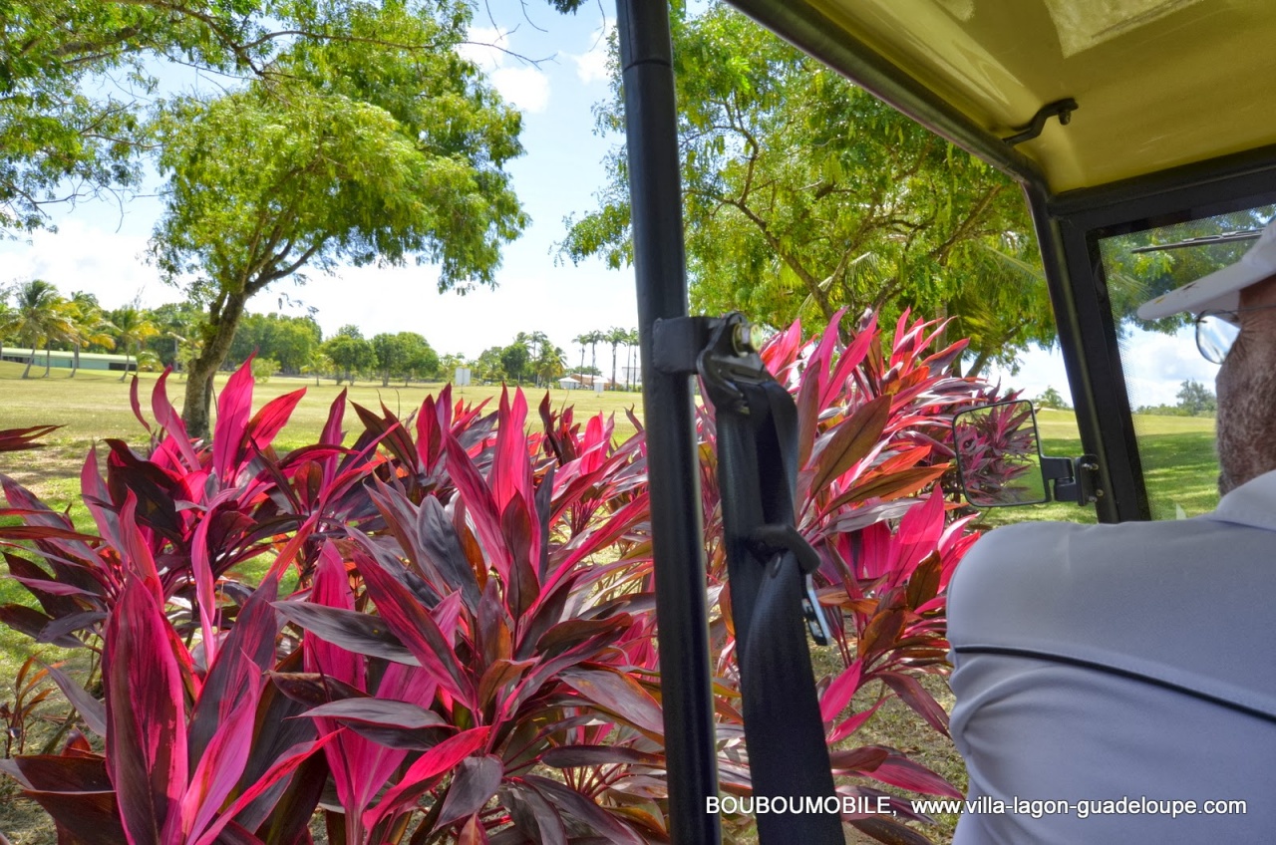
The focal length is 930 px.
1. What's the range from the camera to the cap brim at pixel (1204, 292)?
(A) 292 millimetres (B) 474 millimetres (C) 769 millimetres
C
